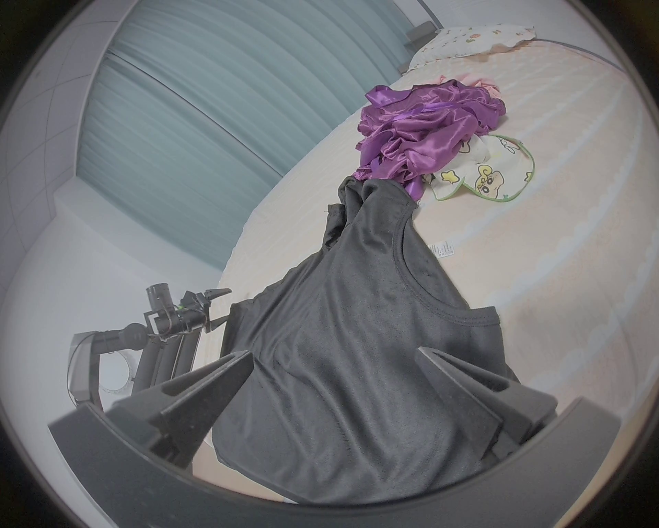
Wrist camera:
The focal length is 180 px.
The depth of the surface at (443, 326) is 129 millimetres.
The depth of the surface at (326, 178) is 522 millimetres.
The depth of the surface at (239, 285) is 590 millimetres.
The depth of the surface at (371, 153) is 257 millimetres.
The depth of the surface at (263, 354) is 287 millimetres.
